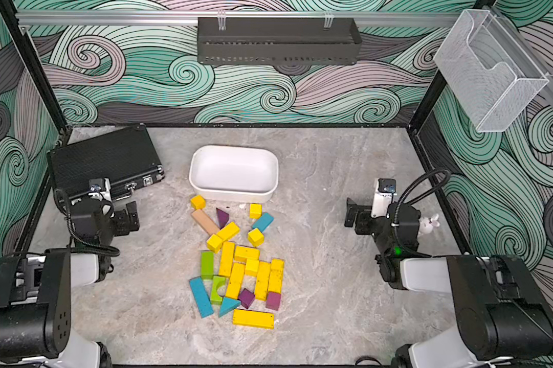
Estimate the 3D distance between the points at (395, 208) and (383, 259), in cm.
10.5
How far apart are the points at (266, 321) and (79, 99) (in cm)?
87.2
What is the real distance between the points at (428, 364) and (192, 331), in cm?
46.1
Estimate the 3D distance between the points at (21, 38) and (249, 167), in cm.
72.7
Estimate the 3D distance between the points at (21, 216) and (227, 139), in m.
0.644
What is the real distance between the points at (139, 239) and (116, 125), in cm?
45.2
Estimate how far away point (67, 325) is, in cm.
48.2
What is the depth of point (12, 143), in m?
0.996
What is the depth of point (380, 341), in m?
0.813
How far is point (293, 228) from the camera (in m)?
0.989
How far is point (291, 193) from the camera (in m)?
1.071
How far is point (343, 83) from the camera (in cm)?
116.0
